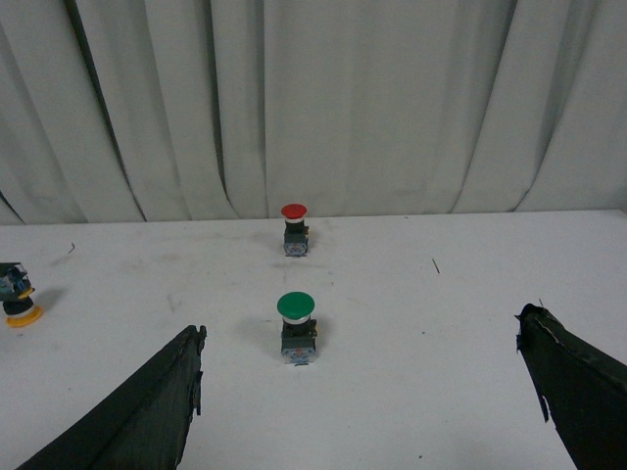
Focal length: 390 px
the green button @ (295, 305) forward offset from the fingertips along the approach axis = 22.9 centimetres
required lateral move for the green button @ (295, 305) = left
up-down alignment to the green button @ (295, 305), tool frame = 18.3 centimetres down
